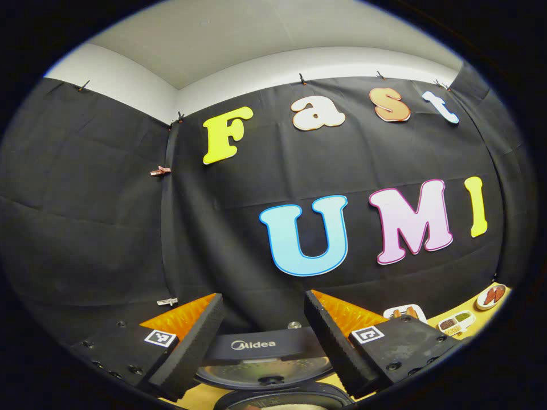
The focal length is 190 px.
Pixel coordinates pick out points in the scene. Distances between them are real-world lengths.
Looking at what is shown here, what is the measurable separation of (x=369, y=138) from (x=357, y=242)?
0.455 m

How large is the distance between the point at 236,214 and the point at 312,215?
31.3cm

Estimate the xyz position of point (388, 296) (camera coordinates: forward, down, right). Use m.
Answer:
(0.477, 0.368, 0.424)

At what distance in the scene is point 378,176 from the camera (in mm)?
588

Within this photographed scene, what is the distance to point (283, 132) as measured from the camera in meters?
0.743

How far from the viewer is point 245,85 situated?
2.956 feet

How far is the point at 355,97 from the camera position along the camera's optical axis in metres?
0.660

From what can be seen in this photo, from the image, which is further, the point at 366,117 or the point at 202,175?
the point at 202,175

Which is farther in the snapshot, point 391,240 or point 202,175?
point 202,175

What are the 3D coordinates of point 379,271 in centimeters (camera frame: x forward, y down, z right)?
(51.9, 25.8, 37.4)

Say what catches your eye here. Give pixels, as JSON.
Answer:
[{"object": "rice cooker", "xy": [268, 347]}]

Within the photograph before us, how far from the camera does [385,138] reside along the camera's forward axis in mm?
584

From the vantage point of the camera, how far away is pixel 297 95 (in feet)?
2.543

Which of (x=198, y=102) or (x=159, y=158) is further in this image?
(x=198, y=102)

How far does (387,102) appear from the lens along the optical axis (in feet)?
1.869

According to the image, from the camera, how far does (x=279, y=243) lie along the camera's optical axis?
65.2 centimetres

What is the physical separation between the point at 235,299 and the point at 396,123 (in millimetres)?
1080

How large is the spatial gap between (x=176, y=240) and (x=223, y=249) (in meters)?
0.278
